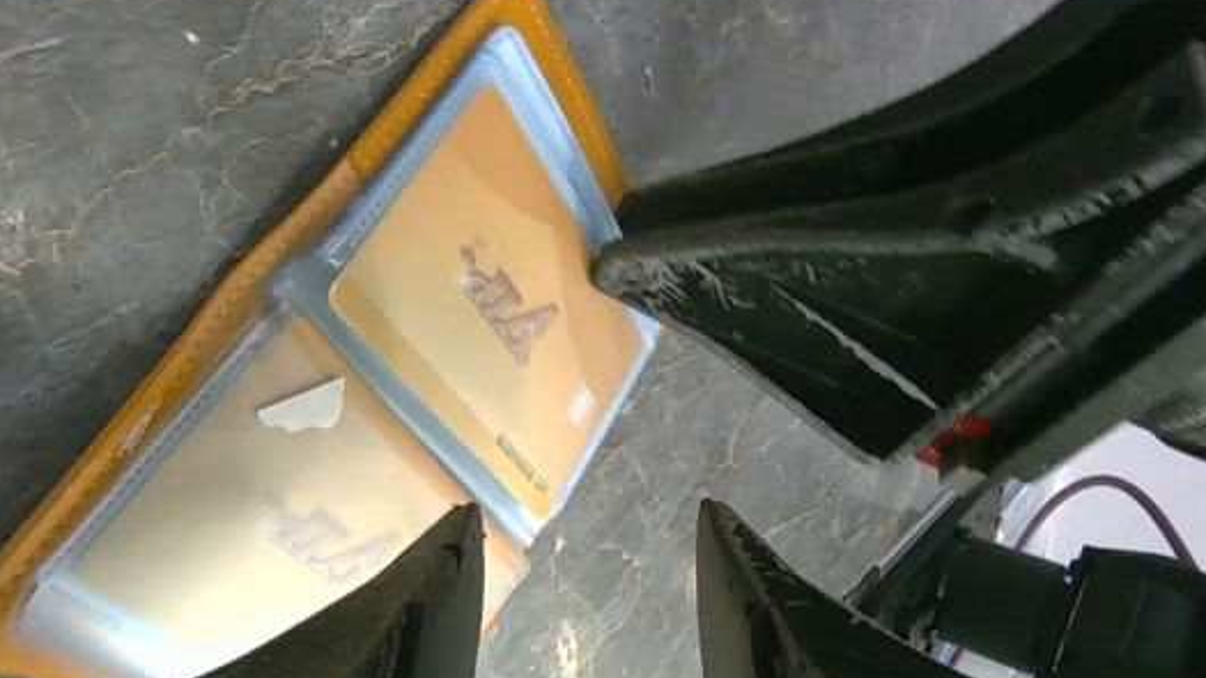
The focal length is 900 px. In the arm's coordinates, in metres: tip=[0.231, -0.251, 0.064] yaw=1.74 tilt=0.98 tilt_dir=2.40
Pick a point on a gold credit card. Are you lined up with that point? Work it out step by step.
Gold credit card: pixel (465, 288)
Where the gripper would land if lowered vertically: (406, 461)
Error right in the image ≈ 0.018 m
Error up in the image ≈ 0.031 m
Image right, in the arm's axes = (cos(yaw), sin(yaw)) = (cos(1.74), sin(1.74)) = (-0.168, 0.986)
Image up, in the arm's axes = (-sin(yaw), cos(yaw)) = (-0.986, -0.168)
Move = error right × image right + error up × image up = 0.018 × (-0.168, 0.986) + 0.031 × (-0.986, -0.168) = (-0.034, 0.013) m
New position = tip + move = (0.231, -0.251) + (-0.034, 0.013) = (0.197, -0.238) m
Distance to move = √((-0.034)² + 0.013²) = 0.036 m
Lined up (within 0.02 m)? 0.036 ≥ 0.02, so no
